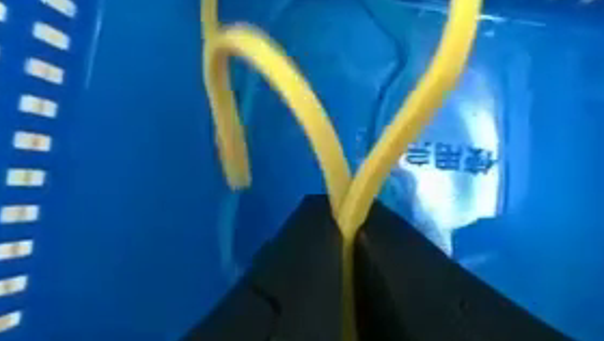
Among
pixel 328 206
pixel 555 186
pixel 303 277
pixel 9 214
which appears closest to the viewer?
pixel 303 277

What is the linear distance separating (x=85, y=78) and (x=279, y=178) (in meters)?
0.047

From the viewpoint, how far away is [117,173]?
149 mm

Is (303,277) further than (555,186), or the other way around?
(555,186)

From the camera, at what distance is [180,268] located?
14.9cm

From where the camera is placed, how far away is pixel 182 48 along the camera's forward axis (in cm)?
14.9

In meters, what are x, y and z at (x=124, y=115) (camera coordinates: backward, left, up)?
(-0.148, 0.038, 0.012)

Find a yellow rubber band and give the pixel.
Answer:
(335, 35)

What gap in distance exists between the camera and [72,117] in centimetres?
14.6

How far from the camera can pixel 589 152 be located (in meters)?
0.153

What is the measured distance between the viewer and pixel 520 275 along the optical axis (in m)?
0.153

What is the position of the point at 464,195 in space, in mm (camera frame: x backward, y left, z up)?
(-152, -34, -5)

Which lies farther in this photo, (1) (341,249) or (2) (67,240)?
(2) (67,240)

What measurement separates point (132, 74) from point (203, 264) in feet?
0.142

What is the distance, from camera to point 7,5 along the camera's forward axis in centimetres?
11.7

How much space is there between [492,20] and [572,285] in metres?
0.059

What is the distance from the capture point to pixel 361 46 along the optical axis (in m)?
0.150

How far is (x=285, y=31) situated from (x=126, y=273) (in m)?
0.061
